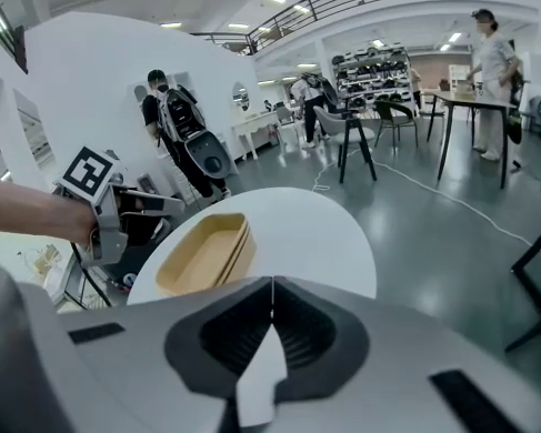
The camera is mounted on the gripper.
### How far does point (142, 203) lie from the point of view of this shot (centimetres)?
Around 21.1 cm

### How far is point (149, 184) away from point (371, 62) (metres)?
Around 5.124 m

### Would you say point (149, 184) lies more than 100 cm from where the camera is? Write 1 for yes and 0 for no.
1

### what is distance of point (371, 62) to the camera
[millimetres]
Around 2589 mm

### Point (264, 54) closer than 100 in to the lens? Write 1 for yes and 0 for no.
0

